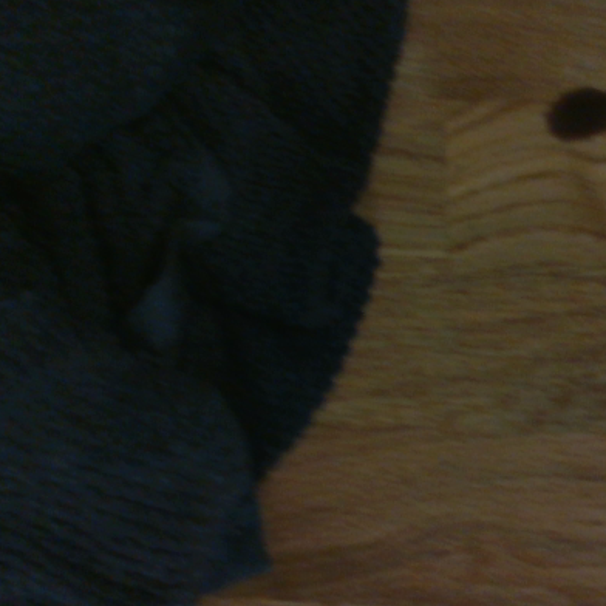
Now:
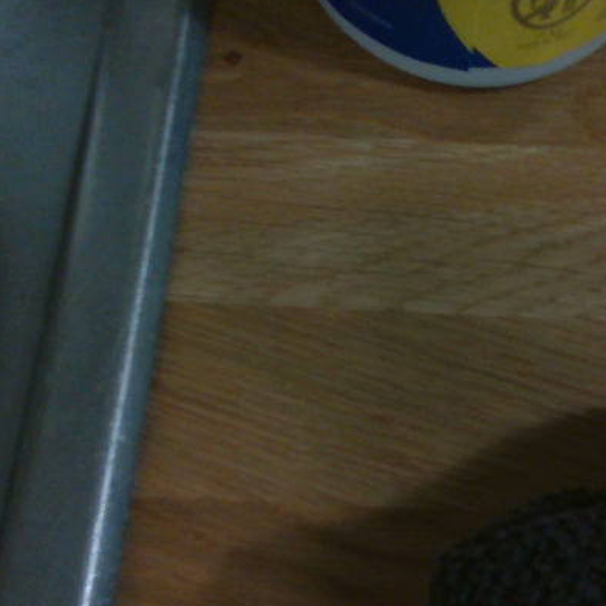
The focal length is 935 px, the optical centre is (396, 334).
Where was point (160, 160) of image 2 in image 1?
out of view
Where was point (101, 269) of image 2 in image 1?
out of view
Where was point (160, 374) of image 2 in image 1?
out of view
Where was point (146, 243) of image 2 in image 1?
out of view
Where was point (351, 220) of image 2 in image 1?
out of view
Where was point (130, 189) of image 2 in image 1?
out of view
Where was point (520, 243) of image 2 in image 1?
out of view
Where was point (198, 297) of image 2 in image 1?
out of view
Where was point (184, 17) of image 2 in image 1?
out of view
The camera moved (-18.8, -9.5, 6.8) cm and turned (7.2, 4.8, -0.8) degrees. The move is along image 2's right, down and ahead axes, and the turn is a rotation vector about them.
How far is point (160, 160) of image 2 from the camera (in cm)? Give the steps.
In image 1: out of view, so can't triangulate
Depth by eye ≈ 23.8 cm
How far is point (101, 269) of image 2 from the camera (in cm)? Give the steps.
In image 1: out of view, so can't triangulate
Depth by eye ≈ 23.0 cm
